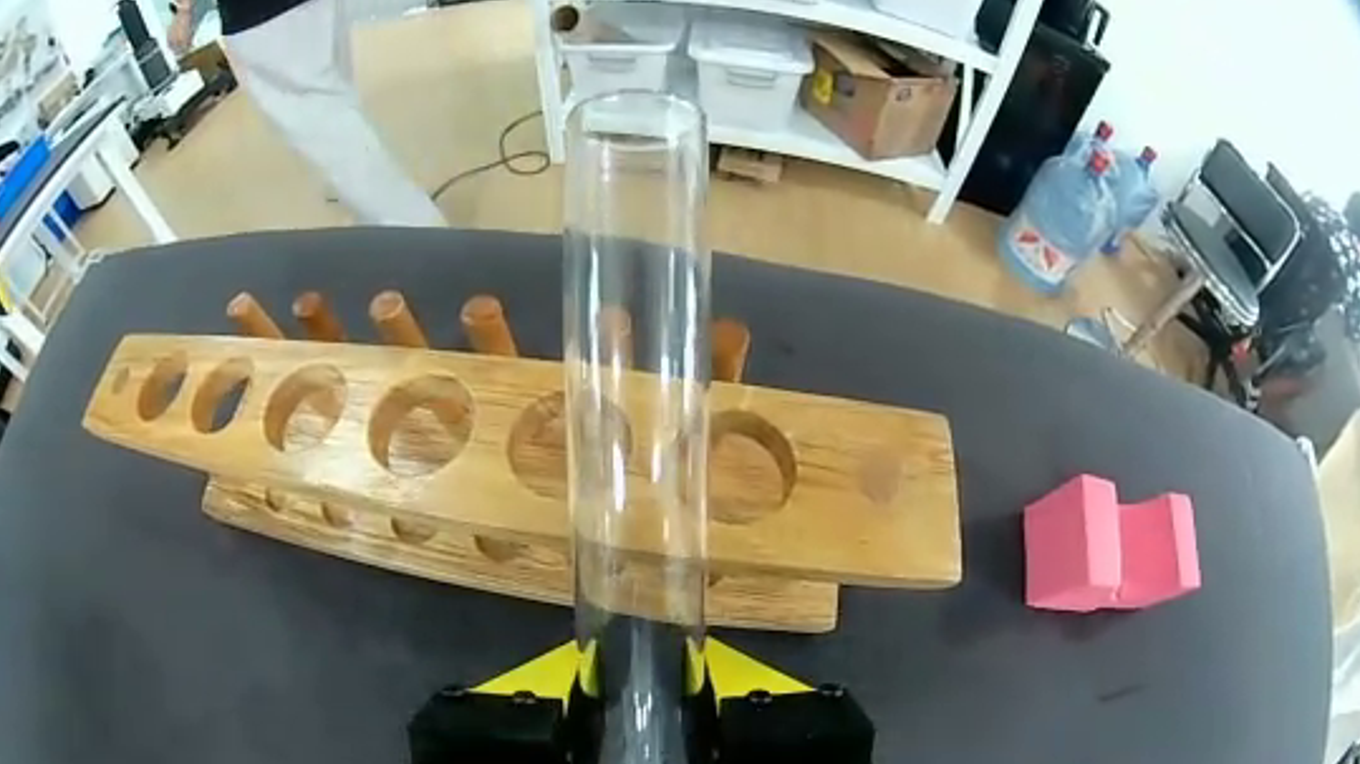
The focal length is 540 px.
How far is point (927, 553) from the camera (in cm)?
8.6
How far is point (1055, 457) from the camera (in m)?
0.192
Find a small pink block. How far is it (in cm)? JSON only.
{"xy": [1076, 533], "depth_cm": 14.4}
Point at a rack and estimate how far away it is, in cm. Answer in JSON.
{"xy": [934, 177], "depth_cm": 121.8}
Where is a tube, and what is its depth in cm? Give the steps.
Position in the image: (637, 142)
Endpoints: (574, 537), (705, 537)
Size in pixels = 705 - 574 = 131 px
True size ≈ 2.1 cm
Distance from the camera = focal length · true size / size in pixels = 540 · 2.1 / 131 = 8.7 cm
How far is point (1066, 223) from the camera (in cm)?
102.1
